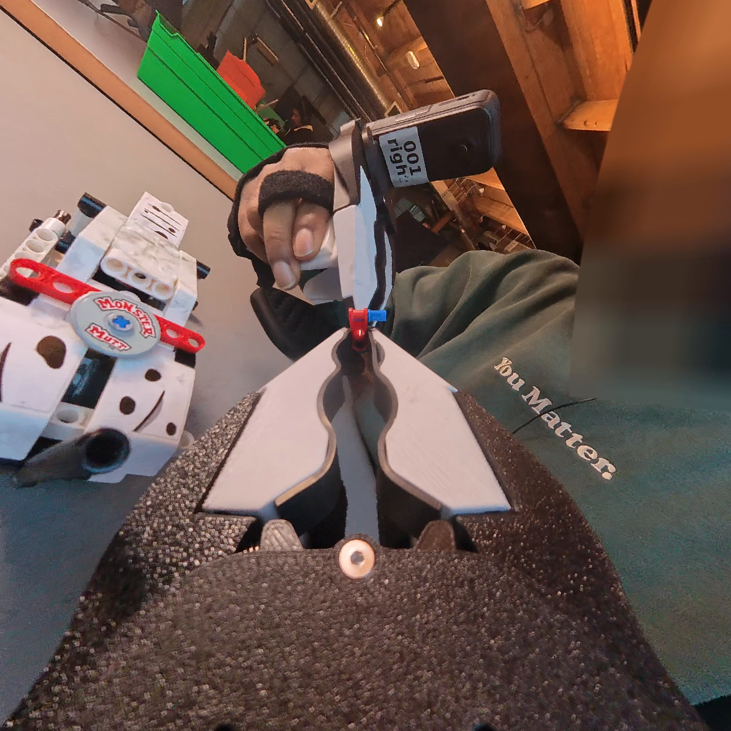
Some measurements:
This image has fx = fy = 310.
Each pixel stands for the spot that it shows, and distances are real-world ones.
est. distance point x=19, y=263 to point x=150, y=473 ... 7.4 centimeters
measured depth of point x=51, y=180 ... 24.9 centimeters
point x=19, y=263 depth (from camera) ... 9.0 centimeters
